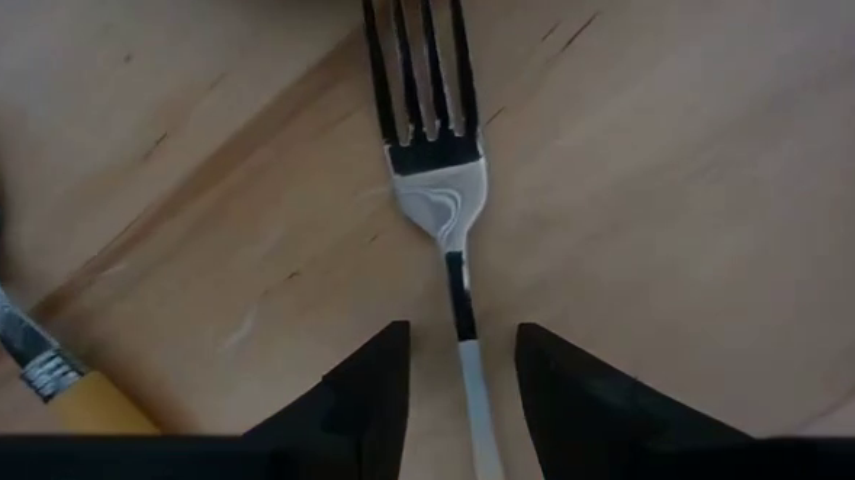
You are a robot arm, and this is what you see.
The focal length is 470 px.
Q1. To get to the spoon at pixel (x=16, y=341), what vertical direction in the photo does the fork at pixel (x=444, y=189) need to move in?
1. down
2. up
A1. 1

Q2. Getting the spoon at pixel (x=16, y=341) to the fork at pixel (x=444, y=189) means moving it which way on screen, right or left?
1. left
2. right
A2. 2

